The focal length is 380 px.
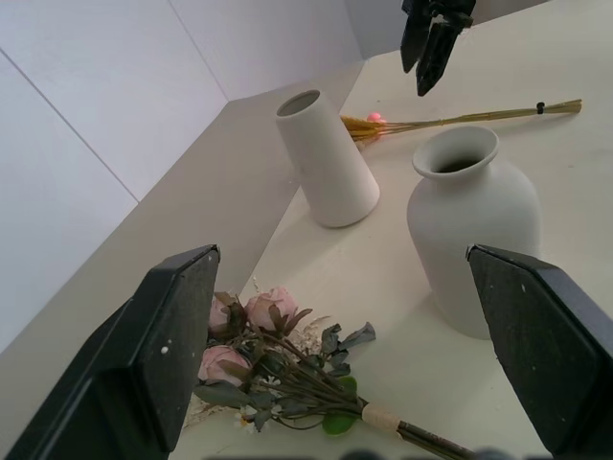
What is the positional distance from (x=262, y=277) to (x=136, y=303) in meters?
0.351

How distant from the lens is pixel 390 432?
23.5 centimetres

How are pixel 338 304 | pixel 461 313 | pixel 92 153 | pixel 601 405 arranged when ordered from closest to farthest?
pixel 601 405, pixel 461 313, pixel 338 304, pixel 92 153

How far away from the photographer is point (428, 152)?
0.739 ft

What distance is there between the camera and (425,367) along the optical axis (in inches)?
10.49

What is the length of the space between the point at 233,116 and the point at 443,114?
1.837 feet

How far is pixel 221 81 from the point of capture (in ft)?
3.229

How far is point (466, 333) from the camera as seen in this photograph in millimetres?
267

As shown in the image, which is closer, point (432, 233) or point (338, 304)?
point (432, 233)

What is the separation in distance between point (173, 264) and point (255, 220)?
1.419 feet

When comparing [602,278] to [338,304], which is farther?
[338,304]

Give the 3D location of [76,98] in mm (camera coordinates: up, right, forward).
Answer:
(243, -411, 656)

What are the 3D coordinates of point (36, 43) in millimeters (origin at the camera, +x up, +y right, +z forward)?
(317, -447, 608)

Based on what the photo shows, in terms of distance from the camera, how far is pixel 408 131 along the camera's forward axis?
49.8 cm

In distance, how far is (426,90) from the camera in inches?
16.89

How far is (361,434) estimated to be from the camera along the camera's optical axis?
0.253m

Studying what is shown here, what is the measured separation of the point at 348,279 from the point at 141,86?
0.669 metres

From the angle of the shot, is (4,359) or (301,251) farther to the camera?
(4,359)

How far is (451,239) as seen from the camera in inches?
8.34

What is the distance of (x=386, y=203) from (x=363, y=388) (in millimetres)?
208

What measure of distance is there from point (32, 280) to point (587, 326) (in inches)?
27.95

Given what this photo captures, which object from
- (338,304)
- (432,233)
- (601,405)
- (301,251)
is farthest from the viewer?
(301,251)

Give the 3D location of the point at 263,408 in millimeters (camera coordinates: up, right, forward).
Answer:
(-120, -30, 257)
